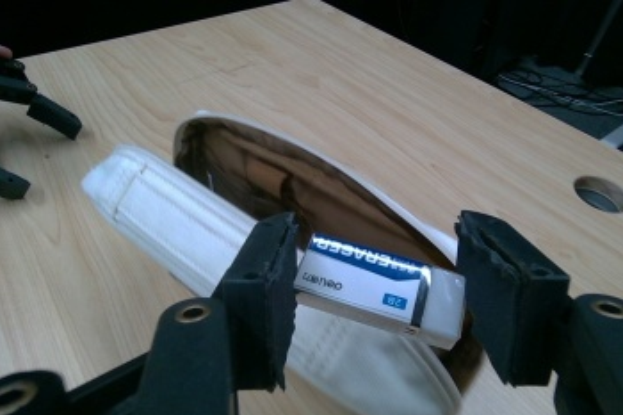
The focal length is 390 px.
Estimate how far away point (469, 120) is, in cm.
42.5
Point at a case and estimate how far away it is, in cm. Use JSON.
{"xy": [191, 221], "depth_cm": 16.4}
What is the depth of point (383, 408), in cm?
13.1
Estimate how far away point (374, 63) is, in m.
0.50
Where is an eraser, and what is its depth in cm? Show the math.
Pixel: (374, 287)
Edge pixels: (372, 324), (393, 254)
Apparent size = sqrt((393 - 372)^2 + (324 - 254)^2) = 73 px
Real size: about 1.7 cm
Distance from the camera = focal length * real size / apparent size = 390 * 1.7 / 73 = 9.1 cm
